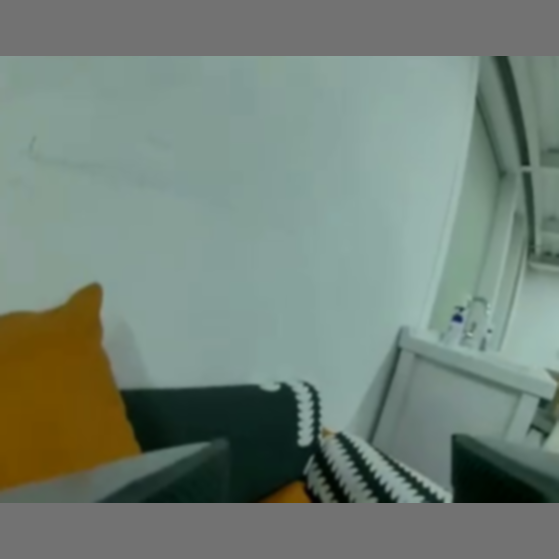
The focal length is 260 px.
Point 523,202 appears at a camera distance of 228 centimetres.
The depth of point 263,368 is 50 centimetres.
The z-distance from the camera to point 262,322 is 49 centimetres.
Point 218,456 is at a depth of 10 centimetres.
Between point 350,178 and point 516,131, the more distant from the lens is point 516,131.
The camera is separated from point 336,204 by 55 centimetres.
